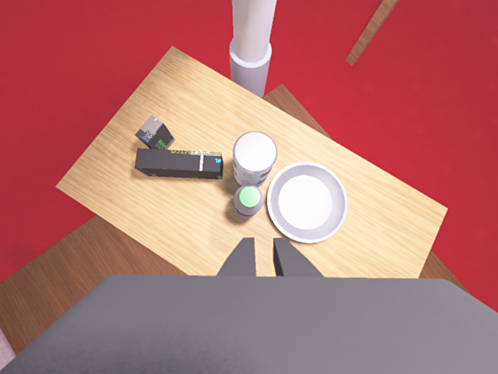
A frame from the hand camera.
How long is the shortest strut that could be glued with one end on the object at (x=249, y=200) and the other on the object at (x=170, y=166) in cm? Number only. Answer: 4
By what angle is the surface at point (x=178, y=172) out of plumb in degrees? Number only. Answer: 2
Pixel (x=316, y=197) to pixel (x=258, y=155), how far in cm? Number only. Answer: 17
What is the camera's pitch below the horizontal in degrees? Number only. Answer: 79
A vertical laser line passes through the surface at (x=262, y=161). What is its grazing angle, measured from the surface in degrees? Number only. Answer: 90
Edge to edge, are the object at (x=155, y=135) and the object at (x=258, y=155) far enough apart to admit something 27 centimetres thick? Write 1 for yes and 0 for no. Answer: 0
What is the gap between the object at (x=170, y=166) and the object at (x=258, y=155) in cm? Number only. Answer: 2
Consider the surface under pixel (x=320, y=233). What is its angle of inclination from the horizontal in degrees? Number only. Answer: 38
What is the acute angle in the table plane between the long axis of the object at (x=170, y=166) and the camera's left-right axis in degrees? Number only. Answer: 2
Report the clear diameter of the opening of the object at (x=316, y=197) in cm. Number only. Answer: 14
